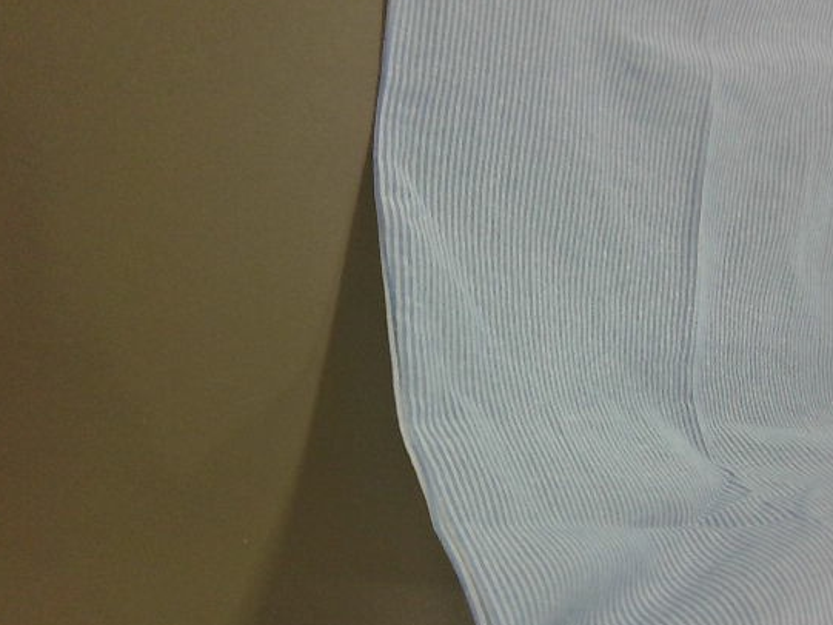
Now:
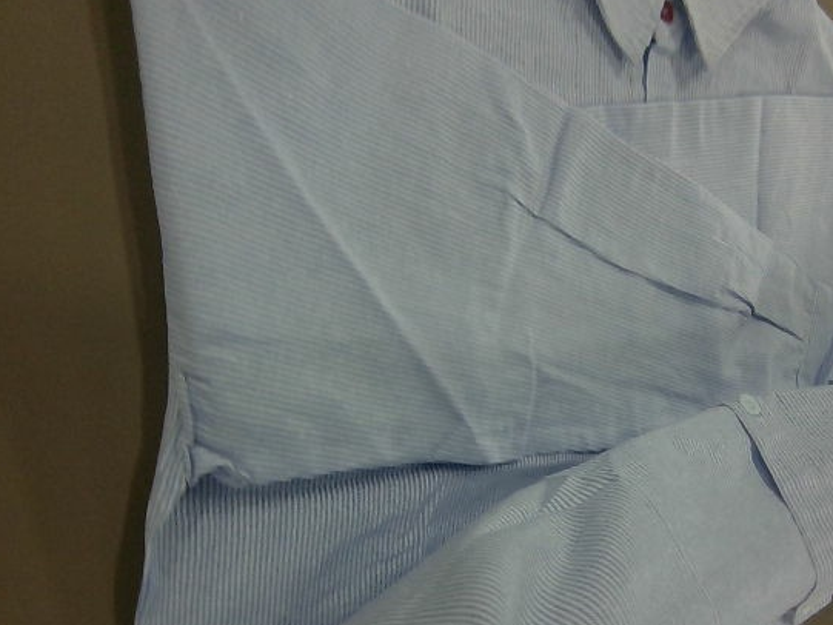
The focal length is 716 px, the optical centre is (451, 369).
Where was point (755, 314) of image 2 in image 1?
out of view
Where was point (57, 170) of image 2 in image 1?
out of view
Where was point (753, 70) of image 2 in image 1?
out of view
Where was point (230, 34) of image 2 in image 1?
out of view
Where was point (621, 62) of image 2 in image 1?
out of view
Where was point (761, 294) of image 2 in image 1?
out of view
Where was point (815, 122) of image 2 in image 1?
out of view
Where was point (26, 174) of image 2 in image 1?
out of view
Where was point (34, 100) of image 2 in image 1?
out of view
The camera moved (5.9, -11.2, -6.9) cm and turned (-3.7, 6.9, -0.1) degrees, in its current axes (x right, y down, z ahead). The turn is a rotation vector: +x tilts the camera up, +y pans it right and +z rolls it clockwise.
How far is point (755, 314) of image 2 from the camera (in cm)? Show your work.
Match in image 1: out of view, so can't triangulate
Estimated depth ≈ 46.1 cm
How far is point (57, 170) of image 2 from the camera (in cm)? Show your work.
Match in image 1: out of view, so can't triangulate
Estimated depth ≈ 25.2 cm
